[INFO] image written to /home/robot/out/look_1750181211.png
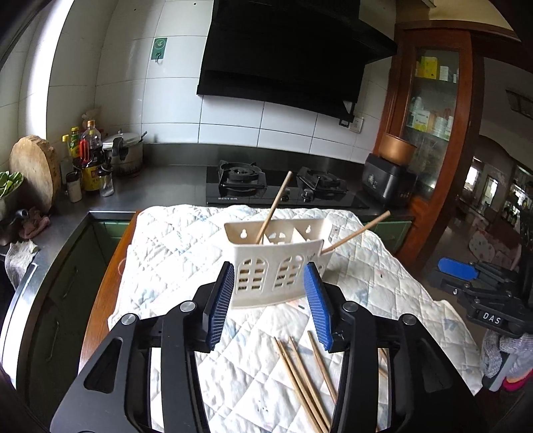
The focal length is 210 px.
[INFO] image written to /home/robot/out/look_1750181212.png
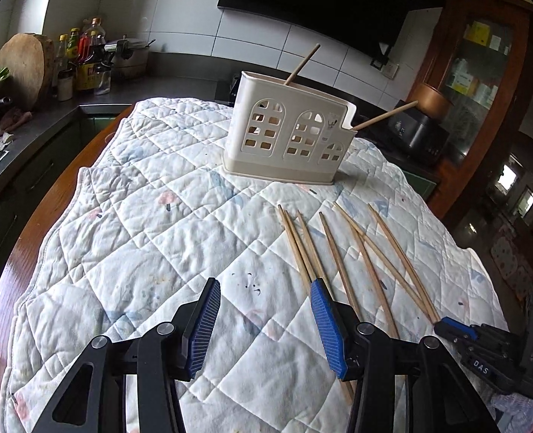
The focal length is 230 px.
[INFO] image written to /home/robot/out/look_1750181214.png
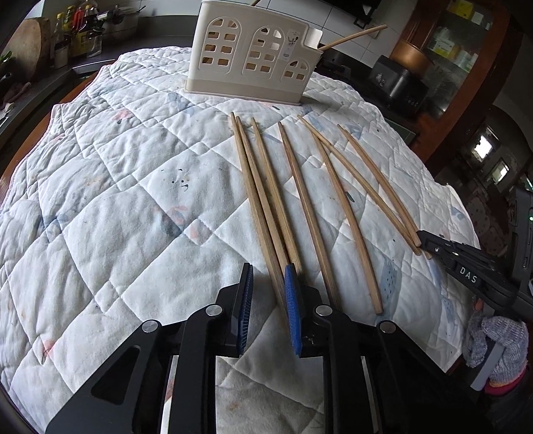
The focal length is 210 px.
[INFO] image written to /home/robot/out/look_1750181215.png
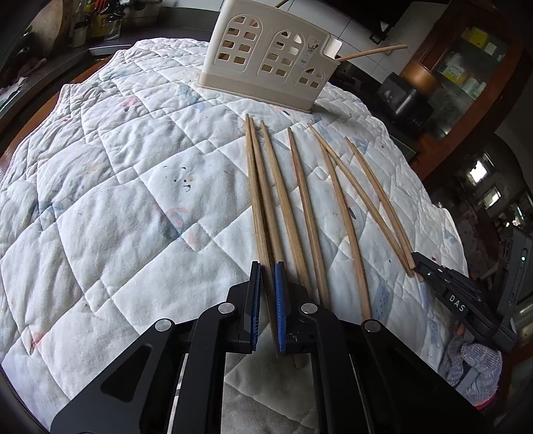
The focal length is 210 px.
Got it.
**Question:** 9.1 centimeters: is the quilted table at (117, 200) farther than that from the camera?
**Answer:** yes

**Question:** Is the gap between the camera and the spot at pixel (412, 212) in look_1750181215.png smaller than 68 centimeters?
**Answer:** yes

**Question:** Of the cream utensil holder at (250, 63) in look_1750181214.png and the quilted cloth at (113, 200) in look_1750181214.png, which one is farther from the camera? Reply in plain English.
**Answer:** Looking at the quilted cloth at (113, 200) in look_1750181214.png and the cream utensil holder at (250, 63) in look_1750181214.png, the one further back is the cream utensil holder.

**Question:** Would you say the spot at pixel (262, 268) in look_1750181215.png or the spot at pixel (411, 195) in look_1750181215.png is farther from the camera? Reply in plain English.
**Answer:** Between the spot at pixel (262, 268) in look_1750181215.png and the spot at pixel (411, 195) in look_1750181215.png, the more distant from the lens is the spot at pixel (411, 195) in look_1750181215.png.

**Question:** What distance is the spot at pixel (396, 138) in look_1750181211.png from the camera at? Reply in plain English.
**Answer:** From the lens, the spot at pixel (396, 138) in look_1750181211.png is about 87.7 centimeters away.

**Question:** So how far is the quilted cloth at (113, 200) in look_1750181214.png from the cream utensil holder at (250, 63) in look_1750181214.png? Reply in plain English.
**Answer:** The distance from the quilted cloth at (113, 200) in look_1750181214.png to the cream utensil holder at (250, 63) in look_1750181214.png is 24.8 centimeters.

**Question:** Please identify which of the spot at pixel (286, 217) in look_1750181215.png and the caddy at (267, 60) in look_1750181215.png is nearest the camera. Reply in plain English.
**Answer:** Comparing the spot at pixel (286, 217) in look_1750181215.png with the caddy at (267, 60) in look_1750181215.png, the nearer to the camera is the spot at pixel (286, 217) in look_1750181215.png.

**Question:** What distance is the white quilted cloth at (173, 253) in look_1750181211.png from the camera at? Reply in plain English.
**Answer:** The camera is separated from the white quilted cloth at (173, 253) in look_1750181211.png by 42.6 centimeters.

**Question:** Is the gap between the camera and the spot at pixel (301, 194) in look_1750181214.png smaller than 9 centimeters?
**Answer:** no

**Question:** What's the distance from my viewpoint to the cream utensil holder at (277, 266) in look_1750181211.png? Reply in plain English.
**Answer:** Along the camera's viewing axis, the cream utensil holder at (277, 266) in look_1750181211.png is 30.6 centimeters out.

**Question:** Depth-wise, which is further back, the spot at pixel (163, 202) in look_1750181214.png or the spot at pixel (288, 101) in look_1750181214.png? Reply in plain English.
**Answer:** Of the spot at pixel (163, 202) in look_1750181214.png and the spot at pixel (288, 101) in look_1750181214.png, the more distant from the viewpoint is the spot at pixel (288, 101) in look_1750181214.png.

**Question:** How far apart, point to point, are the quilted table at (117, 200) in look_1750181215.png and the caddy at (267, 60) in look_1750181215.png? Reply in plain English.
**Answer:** The distance of the quilted table at (117, 200) in look_1750181215.png from the caddy at (267, 60) in look_1750181215.png is about 24.9 centimeters.

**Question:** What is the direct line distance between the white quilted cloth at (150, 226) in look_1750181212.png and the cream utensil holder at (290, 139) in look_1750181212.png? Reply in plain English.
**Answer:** The direct distance between the white quilted cloth at (150, 226) in look_1750181212.png and the cream utensil holder at (290, 139) in look_1750181212.png works out to 21.6 centimeters.

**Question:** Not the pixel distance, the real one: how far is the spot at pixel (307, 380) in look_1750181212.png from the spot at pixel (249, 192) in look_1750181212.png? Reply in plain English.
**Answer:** The straight-line distance between the spot at pixel (307, 380) in look_1750181212.png and the spot at pixel (249, 192) in look_1750181212.png is 24.1 centimeters.

